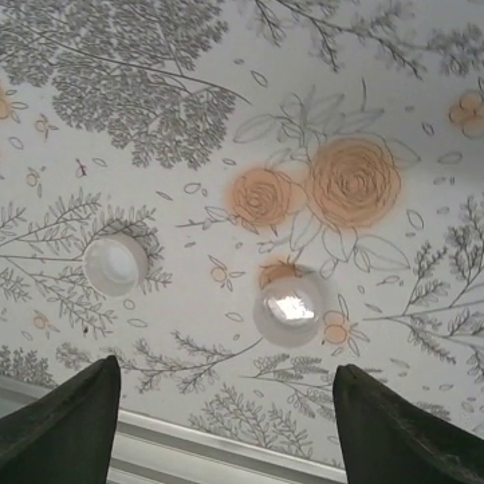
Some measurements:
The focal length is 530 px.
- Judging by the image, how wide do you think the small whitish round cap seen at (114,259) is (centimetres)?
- 3.4 centimetres
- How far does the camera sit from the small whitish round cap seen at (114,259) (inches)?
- 10.6 inches
